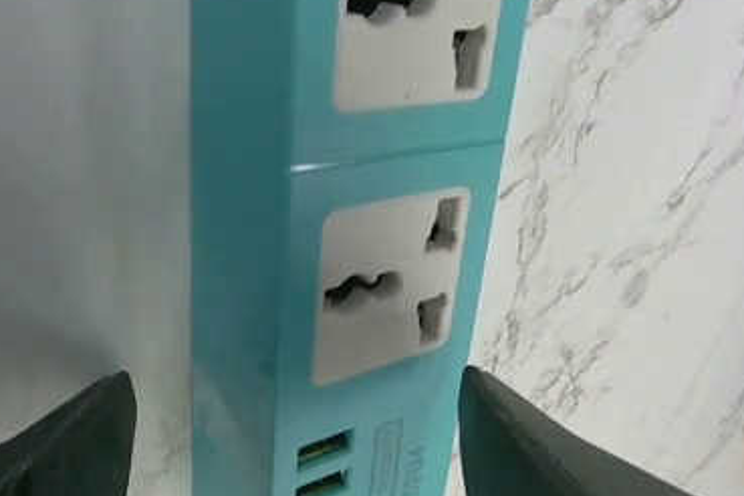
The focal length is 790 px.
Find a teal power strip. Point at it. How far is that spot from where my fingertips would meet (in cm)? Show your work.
Where the fingertips would meet: at (292, 394), depth ≈ 14.9 cm
Teal power strip: at (253, 212), depth ≈ 12.9 cm
Forward = object depth − fingertip depth = 12.9 − 14.9 = -2.0 cm
Right of the fingertips ≈ -0.6 cm
Down from the fingertips ≈ -3.2 cm
Total distance = √(forward² + right² + down²) = √((-2.0)² + (-0.6)² + (-3.2)²) = 3.8 cm
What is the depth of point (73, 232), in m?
0.137
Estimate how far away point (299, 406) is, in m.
0.142
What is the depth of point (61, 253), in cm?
13.7
